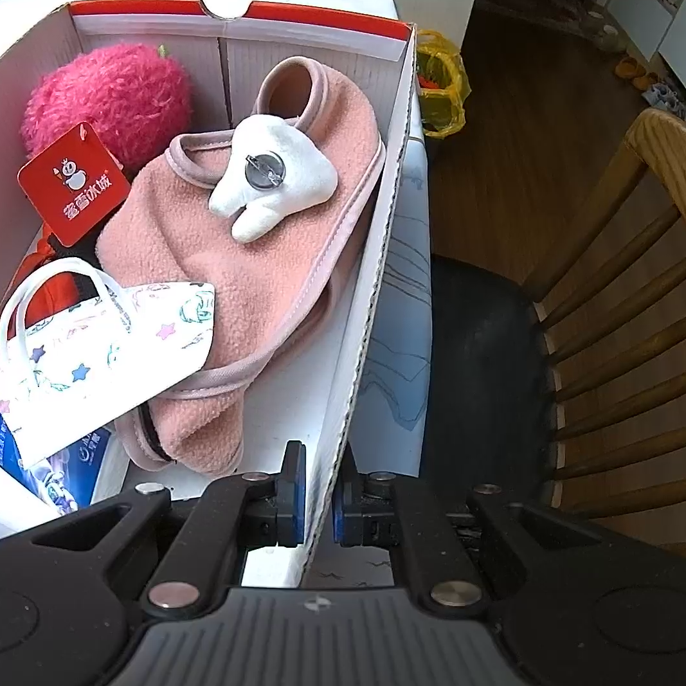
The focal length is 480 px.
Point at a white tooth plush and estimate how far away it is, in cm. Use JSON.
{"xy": [312, 177], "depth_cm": 20.3}
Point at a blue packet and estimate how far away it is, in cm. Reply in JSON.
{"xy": [65, 479], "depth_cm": 16.7}
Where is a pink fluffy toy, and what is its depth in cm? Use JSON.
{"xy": [133, 93], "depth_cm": 19.6}
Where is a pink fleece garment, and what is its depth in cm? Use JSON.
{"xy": [279, 285], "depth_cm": 20.5}
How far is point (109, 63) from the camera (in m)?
0.190
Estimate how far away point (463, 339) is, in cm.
61.5
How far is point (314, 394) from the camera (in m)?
0.222
